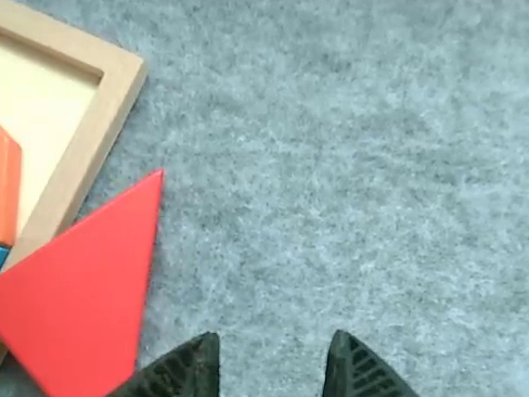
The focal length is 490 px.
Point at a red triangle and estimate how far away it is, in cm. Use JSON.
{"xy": [66, 308], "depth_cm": 14.3}
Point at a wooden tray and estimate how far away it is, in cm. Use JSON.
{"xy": [61, 87], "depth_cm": 16.4}
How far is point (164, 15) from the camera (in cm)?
17.1
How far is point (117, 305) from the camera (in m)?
0.146
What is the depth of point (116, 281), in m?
0.147
